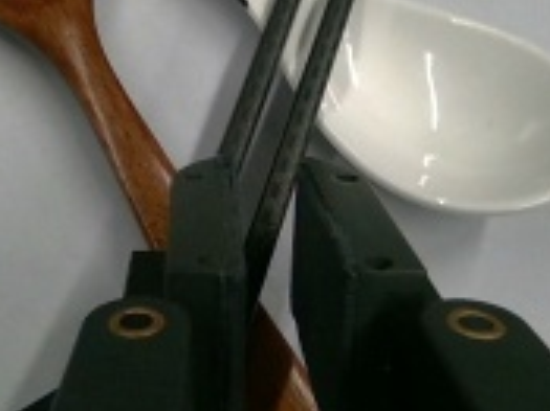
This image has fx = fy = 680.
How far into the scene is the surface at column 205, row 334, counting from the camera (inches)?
3.0 inches, roughly.
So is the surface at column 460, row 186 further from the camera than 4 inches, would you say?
yes
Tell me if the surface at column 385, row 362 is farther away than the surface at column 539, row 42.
no
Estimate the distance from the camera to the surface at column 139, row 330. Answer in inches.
Approximately 2.7 inches.
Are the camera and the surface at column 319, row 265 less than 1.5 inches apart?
no
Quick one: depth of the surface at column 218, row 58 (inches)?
Around 5.7 inches.
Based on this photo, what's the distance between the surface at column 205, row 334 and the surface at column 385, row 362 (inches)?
It comes to 0.8 inches.
